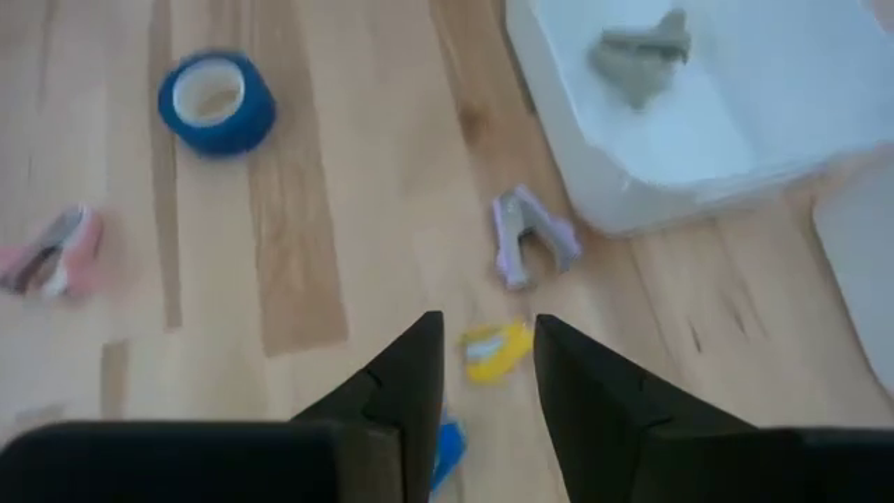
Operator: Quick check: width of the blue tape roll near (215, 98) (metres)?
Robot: 0.06
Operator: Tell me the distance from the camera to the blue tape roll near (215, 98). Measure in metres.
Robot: 0.27
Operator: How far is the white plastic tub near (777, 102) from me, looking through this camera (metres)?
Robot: 0.26
